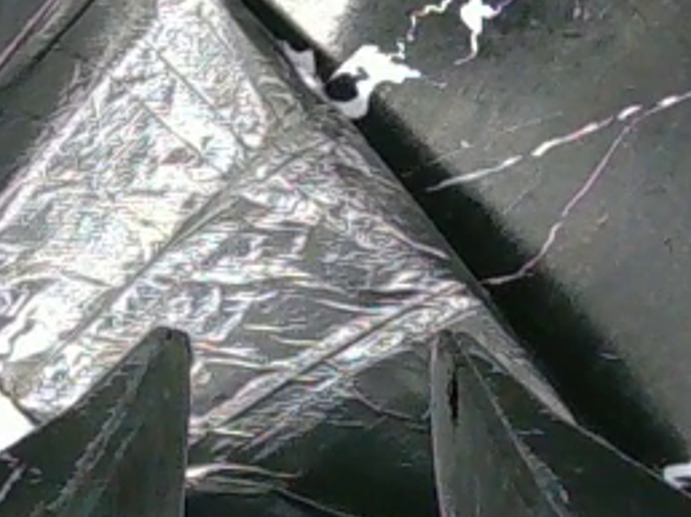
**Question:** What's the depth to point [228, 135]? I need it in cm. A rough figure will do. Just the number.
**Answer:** 19

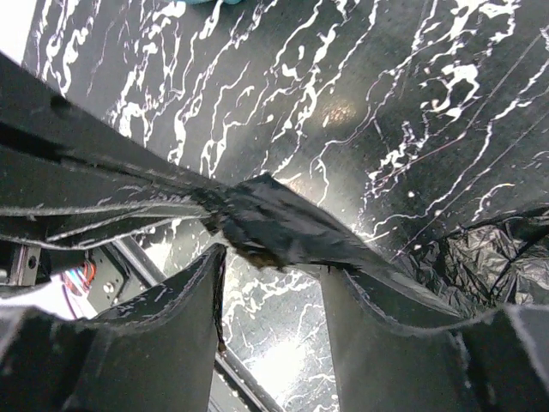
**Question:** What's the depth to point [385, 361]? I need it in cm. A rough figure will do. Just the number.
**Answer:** 6

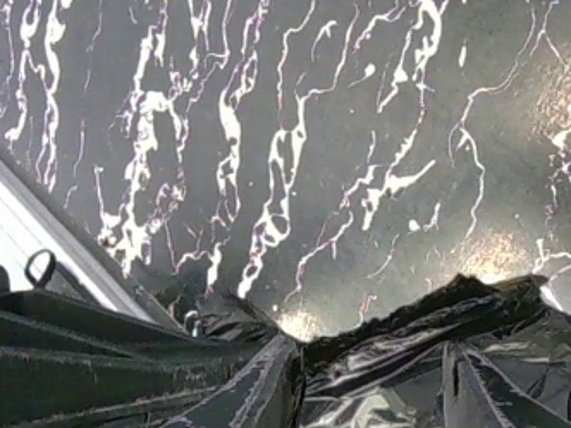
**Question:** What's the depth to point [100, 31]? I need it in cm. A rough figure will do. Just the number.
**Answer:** 56

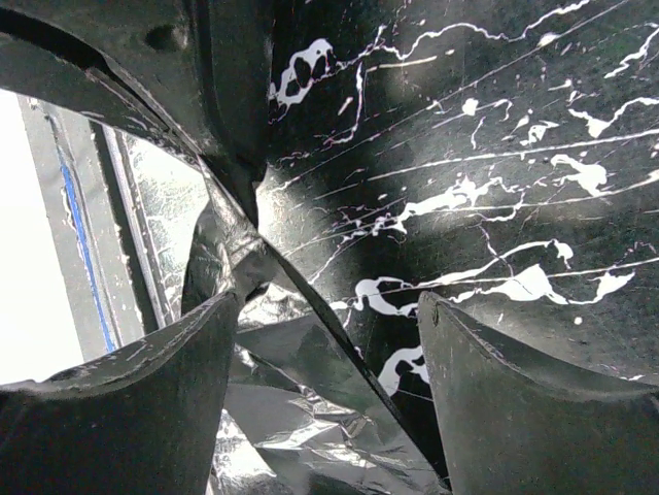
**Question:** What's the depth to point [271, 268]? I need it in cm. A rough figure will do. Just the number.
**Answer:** 15

